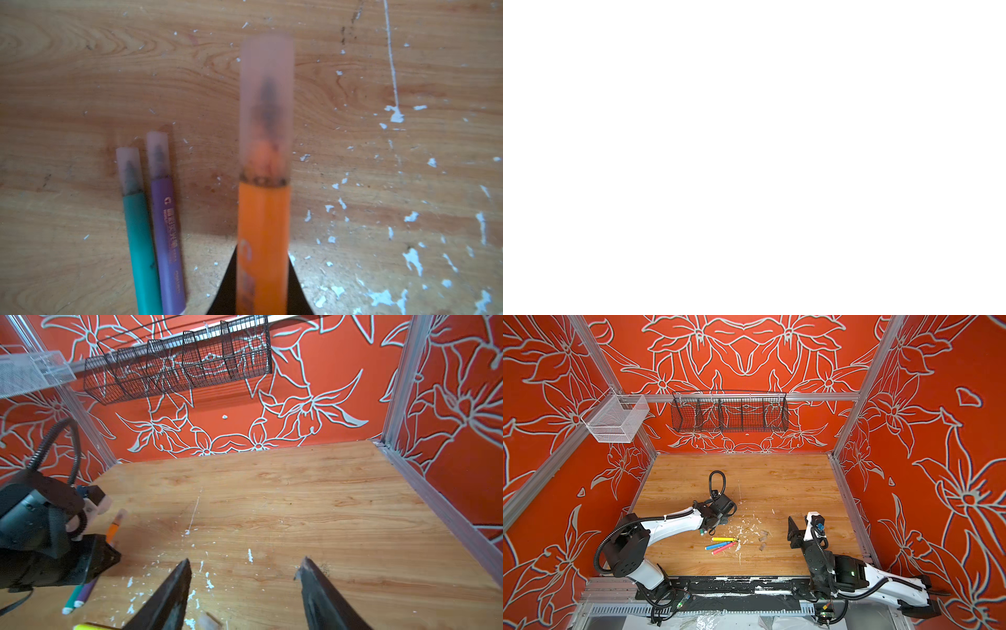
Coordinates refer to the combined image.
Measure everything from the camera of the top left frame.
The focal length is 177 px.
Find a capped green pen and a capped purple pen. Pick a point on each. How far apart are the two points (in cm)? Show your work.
Capped green pen: at (140, 245), depth ≈ 13.3 cm
Capped purple pen: at (166, 232), depth ≈ 13.4 cm
Offset across the image ≈ 2.2 cm
Depth offset = 13.4 - 13.3 = 0.1 cm
Straight-line distance = √(offset across the image² + depth offset²) = √(2.2² + 0.1²) = 2.2 cm
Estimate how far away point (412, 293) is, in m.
0.13
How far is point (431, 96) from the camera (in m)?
0.15
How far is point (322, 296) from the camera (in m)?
0.14
